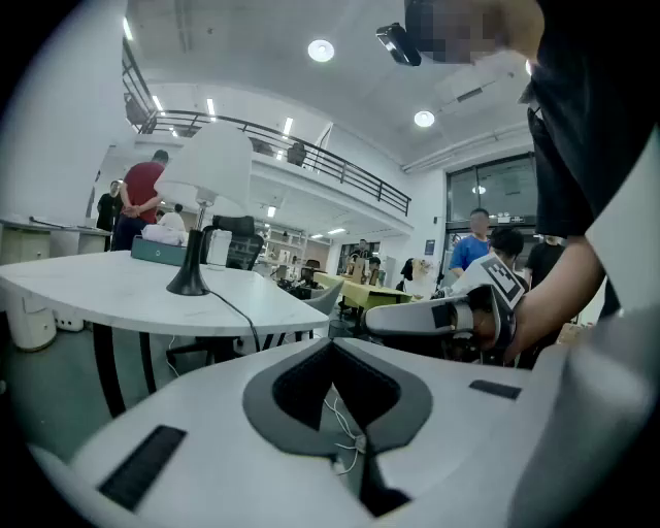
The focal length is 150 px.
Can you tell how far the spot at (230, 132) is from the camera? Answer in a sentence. From the viewpoint of this photo, the spot at (230, 132) is 0.23 m away.
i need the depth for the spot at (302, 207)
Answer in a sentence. The estimated depth of the spot at (302, 207) from the camera is 4.18 m.
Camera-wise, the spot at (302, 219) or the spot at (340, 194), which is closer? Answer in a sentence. In the depth comparison of the spot at (302, 219) and the spot at (340, 194), the closer one is the spot at (340, 194).
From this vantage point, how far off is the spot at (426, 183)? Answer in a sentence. The camera is separated from the spot at (426, 183) by 4.22 m.
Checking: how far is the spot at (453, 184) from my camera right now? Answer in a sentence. Relative to the camera, the spot at (453, 184) sits at a depth of 3.79 m.
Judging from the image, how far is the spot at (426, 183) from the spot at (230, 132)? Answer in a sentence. The spot at (426, 183) and the spot at (230, 132) are 5.68 m apart.
